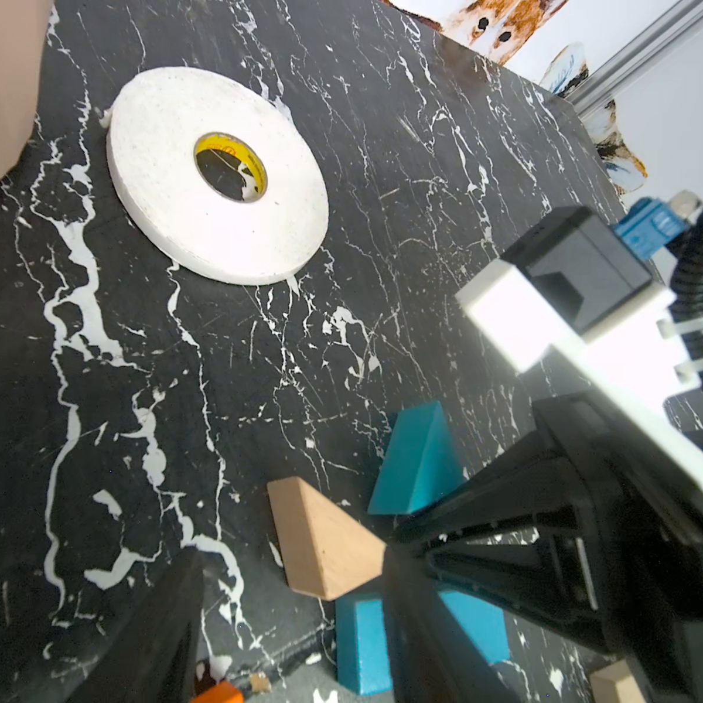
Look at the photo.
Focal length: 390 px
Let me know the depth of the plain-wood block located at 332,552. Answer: 14.4 cm.
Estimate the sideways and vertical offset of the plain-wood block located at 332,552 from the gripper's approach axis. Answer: Right 1.4 cm / down 4.1 cm.
